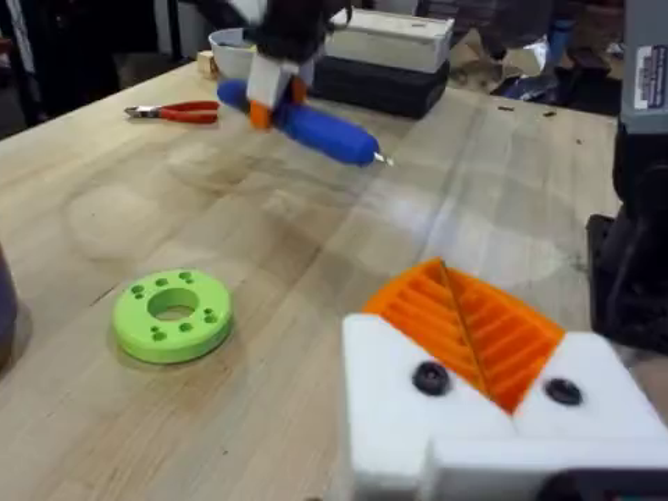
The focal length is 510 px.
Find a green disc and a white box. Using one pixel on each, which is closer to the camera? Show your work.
Green disc: pixel (163, 341), depth ≈ 35.6 cm
White box: pixel (386, 39), depth ≈ 78.1 cm
Depths: 35.6 < 78.1
Closer: green disc
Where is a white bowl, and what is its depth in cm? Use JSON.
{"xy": [231, 49], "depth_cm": 79.4}
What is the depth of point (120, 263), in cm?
45.6
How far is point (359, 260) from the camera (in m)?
0.480
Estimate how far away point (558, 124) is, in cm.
81.4
